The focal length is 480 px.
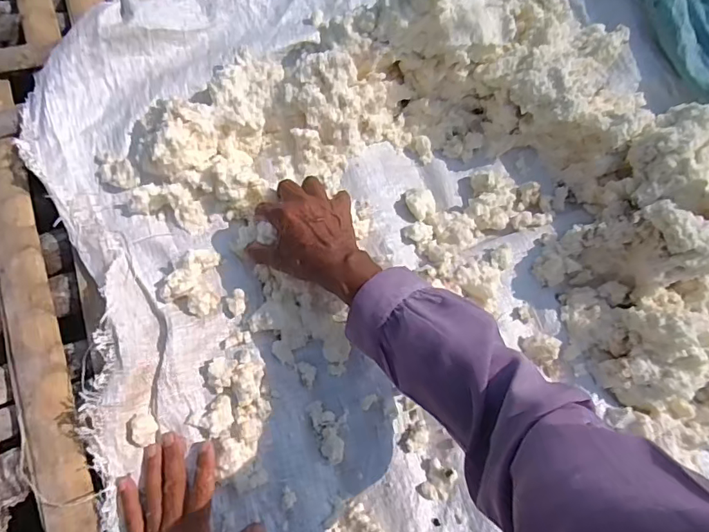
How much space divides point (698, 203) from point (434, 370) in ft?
1.184

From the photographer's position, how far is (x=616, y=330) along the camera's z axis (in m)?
0.533

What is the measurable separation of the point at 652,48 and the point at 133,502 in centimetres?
85.8

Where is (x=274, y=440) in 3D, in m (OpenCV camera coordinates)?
(-0.083, 0.183, 0.502)

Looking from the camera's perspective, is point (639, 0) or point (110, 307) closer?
point (110, 307)

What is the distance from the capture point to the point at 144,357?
49.2 centimetres

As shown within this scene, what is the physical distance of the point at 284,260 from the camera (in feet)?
1.629

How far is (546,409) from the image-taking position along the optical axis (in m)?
0.311

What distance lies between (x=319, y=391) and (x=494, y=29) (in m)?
0.470

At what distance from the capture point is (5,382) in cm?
52.6

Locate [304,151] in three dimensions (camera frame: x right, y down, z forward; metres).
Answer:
(-0.063, -0.146, 0.608)

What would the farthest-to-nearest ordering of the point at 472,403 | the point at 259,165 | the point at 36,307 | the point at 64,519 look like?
1. the point at 259,165
2. the point at 36,307
3. the point at 64,519
4. the point at 472,403

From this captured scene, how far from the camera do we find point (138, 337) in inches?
20.07

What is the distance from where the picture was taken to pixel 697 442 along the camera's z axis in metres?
0.496

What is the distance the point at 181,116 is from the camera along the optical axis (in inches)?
21.92

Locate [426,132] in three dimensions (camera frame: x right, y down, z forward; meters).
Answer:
(0.099, -0.183, 0.659)

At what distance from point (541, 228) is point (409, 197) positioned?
167 mm

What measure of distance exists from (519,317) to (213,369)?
35.1 centimetres

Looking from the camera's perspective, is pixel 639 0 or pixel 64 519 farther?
pixel 639 0

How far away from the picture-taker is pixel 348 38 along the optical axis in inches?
23.06

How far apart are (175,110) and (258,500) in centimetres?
43.7

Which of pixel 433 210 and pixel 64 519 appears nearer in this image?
pixel 64 519

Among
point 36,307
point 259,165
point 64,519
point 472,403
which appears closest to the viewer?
point 472,403
